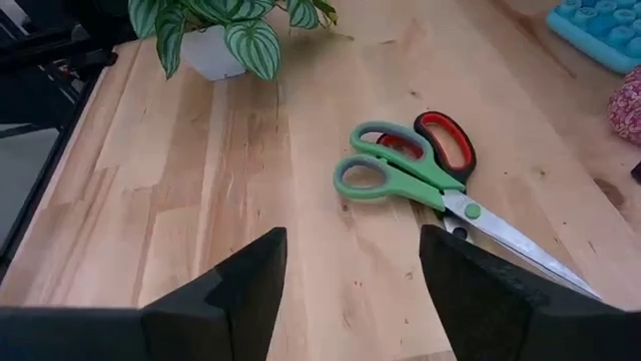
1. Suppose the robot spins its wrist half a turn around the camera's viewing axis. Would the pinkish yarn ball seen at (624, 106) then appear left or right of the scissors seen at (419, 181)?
Left
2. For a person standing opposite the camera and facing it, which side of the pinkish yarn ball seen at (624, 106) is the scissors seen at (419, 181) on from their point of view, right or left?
Right
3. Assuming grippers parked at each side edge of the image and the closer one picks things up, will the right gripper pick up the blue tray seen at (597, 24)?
Yes
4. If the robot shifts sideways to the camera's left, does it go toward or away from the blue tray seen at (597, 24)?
Away from
